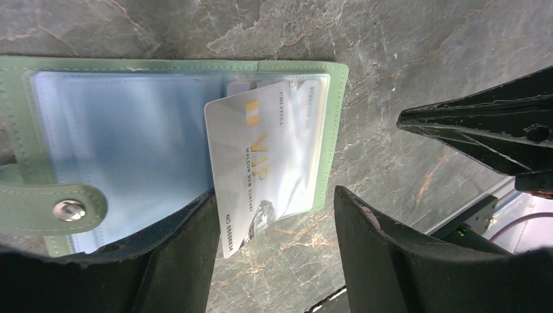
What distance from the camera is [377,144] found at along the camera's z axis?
22.3cm

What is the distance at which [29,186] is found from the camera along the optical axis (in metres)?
0.103

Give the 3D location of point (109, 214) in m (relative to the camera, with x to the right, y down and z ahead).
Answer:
(-0.085, 0.028, 0.138)

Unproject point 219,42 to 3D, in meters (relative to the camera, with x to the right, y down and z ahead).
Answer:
(-0.029, -0.054, 0.132)

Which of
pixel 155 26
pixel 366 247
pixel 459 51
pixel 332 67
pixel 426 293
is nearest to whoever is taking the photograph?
pixel 426 293

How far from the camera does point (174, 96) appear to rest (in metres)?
0.131

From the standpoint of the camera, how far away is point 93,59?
0.111m

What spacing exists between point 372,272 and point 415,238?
0.059 feet

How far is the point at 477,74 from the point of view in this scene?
0.846 ft

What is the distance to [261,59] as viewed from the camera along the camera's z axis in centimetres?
14.6

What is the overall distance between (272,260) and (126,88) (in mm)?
156

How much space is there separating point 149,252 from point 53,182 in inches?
3.36

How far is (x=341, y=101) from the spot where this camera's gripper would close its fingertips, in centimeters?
7.7

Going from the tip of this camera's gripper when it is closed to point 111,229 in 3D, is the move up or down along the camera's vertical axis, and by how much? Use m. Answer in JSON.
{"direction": "down", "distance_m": 0.018}

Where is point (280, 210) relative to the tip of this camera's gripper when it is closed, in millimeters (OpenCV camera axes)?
(2, 15, 33)

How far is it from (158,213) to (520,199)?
0.577 m

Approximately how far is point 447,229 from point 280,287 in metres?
0.249

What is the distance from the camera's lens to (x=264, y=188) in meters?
0.164

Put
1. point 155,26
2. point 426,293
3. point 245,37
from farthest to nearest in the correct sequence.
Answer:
1. point 245,37
2. point 155,26
3. point 426,293

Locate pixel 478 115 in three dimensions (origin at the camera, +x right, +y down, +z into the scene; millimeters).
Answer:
(111, -24, 157)

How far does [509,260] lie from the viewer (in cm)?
3.9

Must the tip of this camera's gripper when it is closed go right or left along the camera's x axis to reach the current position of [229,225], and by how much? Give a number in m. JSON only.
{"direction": "left", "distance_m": 0.027}

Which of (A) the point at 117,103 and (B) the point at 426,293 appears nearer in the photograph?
(B) the point at 426,293

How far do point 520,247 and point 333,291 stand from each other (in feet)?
1.857

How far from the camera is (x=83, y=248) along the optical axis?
0.450 ft

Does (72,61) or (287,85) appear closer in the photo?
(72,61)

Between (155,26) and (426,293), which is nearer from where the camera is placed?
(426,293)
